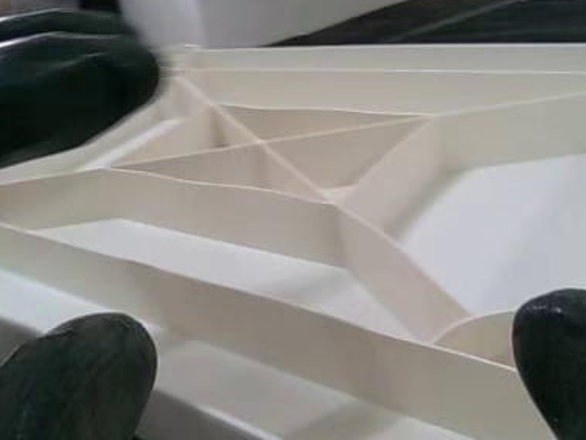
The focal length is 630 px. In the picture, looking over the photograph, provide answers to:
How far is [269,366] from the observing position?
188 millimetres

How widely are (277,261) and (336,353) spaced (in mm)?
81

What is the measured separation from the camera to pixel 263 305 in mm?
184

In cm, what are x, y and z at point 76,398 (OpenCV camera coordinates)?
(-2.5, 2.1, 7.1)

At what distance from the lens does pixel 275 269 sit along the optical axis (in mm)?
244

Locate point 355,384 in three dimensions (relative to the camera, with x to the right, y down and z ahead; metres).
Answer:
(0.018, 0.046, 0.172)

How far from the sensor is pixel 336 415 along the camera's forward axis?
0.554 feet

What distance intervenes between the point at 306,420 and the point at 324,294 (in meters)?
0.06

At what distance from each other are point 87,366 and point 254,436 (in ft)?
0.23

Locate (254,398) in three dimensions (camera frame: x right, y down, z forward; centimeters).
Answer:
(-1.1, 5.2, 17.8)

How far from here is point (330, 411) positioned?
171 millimetres

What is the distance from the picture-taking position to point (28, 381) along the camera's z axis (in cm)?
6.9

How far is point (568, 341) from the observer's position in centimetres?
8.5

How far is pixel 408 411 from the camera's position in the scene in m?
0.16

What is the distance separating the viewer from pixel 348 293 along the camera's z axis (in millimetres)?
224
